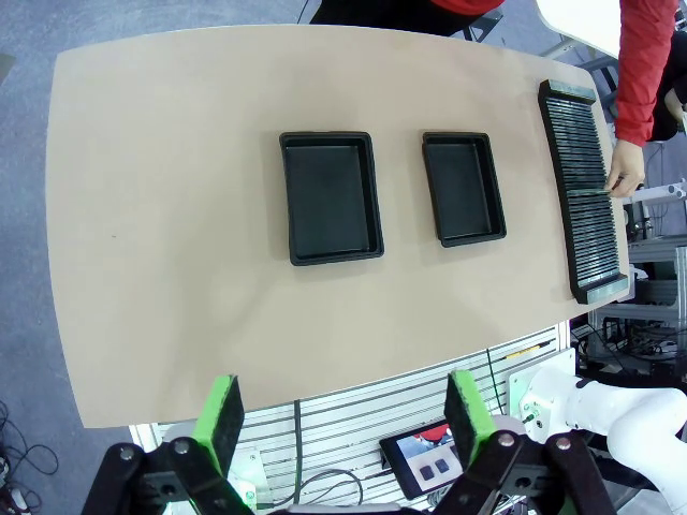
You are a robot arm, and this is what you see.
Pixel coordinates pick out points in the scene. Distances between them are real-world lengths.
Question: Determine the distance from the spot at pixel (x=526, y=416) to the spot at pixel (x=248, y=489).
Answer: Around 65.3 cm.

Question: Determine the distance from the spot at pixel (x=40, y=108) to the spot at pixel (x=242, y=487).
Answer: Around 151.3 cm.

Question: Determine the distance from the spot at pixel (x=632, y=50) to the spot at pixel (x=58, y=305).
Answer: Around 103.7 cm.

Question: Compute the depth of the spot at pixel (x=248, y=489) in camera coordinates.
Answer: Around 63.4 cm.

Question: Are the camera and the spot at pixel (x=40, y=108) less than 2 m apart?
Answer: Yes.

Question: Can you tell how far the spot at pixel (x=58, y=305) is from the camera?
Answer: Around 44.7 cm.

